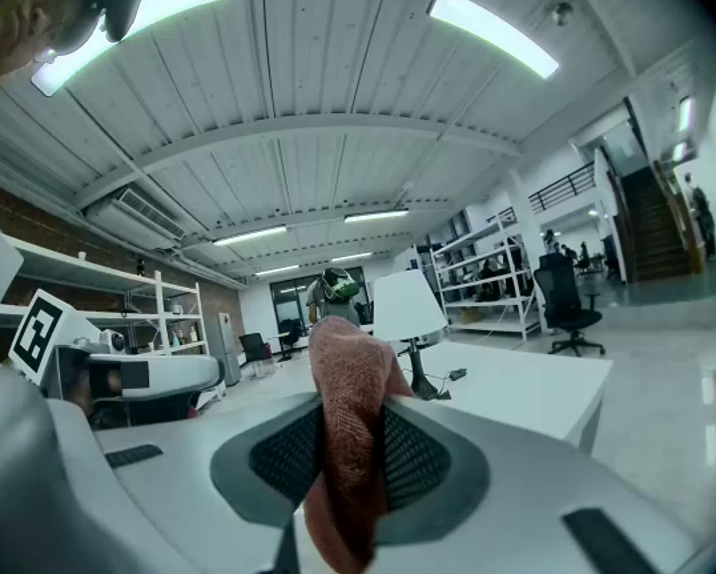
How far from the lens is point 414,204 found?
3897mm

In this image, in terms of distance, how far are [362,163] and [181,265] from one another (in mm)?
3620

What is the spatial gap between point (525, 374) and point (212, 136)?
2.581 m

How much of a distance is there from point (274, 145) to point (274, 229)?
54.12 inches

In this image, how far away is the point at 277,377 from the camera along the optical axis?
3694 millimetres

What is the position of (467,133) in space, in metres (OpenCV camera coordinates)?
(1.366, -1.904, 1.985)

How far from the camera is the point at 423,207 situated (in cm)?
394.4

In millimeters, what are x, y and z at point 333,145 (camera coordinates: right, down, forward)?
(-279, -1668, 2093)

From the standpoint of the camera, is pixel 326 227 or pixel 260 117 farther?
pixel 326 227

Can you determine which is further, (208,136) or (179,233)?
(179,233)

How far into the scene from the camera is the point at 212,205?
246.2 cm

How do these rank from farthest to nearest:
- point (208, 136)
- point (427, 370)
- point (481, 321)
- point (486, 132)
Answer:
1. point (481, 321)
2. point (486, 132)
3. point (208, 136)
4. point (427, 370)

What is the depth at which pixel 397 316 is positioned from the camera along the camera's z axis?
0.519 meters

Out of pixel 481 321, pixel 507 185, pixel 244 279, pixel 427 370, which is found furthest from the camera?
pixel 244 279

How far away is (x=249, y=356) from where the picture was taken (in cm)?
383.1

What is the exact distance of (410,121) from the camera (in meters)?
1.793

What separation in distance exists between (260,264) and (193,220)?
2.221 metres

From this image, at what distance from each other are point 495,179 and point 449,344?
3367 mm

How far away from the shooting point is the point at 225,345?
11.828 ft

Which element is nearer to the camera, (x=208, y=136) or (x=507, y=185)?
(x=208, y=136)

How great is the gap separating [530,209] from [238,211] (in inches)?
178.97

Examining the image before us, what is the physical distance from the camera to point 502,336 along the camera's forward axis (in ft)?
9.741

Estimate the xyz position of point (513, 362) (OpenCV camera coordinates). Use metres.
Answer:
(0.539, 0.257, 0.571)
